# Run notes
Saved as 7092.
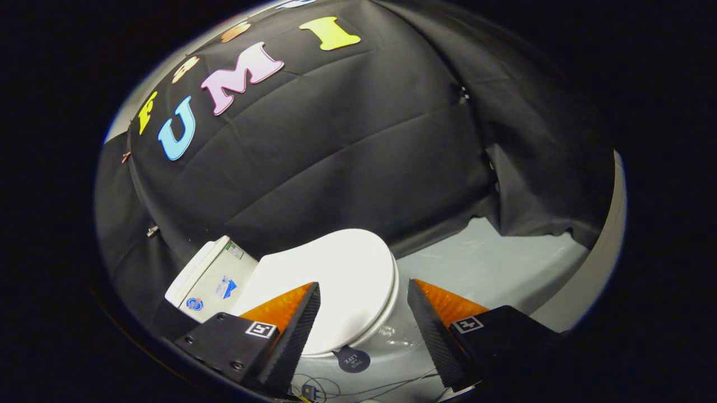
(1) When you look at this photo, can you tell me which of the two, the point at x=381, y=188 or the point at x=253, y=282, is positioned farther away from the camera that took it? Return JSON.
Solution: {"answer": "point at x=381, y=188"}
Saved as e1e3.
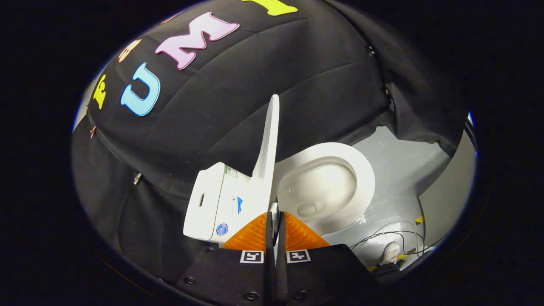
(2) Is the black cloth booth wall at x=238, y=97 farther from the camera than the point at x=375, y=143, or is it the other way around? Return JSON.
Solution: {"answer": "point at x=375, y=143"}
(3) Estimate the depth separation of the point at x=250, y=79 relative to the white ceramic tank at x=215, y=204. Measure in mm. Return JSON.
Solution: {"answer_mm": 103}
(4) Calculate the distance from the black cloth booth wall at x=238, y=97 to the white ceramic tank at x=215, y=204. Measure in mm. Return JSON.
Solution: {"answer_mm": 533}
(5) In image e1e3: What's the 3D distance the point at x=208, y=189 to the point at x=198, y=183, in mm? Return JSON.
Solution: {"answer_mm": 118}
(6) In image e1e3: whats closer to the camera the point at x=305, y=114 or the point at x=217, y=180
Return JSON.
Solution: {"answer": "point at x=217, y=180"}
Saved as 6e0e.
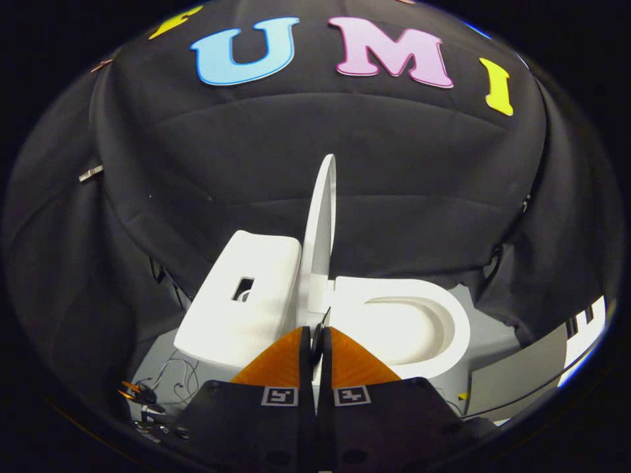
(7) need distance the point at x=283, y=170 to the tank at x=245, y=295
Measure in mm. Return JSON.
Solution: {"answer_mm": 453}
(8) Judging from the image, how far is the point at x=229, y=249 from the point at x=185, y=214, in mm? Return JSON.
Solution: {"answer_mm": 425}
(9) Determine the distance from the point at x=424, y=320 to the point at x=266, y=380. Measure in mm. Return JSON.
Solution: {"answer_mm": 683}
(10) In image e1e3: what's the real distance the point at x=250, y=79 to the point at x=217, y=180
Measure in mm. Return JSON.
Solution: {"answer_mm": 516}
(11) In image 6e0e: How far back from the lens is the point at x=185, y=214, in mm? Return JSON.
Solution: {"answer_mm": 758}
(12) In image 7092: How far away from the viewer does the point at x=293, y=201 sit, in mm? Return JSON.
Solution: {"answer_mm": 683}
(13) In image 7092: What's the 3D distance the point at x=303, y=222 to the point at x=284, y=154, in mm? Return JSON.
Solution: {"answer_mm": 321}
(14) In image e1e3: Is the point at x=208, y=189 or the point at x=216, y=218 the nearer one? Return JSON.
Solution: {"answer": "point at x=216, y=218"}
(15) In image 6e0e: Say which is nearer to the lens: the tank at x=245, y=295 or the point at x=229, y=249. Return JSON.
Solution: {"answer": "tank at x=245, y=295"}
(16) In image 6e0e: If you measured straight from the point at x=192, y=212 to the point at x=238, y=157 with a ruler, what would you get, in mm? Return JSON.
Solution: {"answer_mm": 331}
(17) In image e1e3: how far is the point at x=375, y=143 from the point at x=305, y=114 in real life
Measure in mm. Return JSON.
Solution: {"answer_mm": 566}
